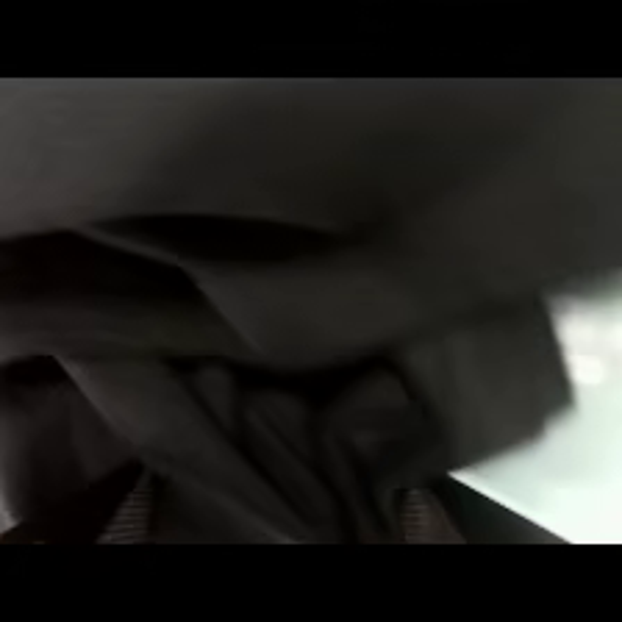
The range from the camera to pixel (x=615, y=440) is 139 millimeters.
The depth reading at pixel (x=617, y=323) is 130 millimeters.
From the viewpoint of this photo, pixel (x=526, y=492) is 156 millimeters away.
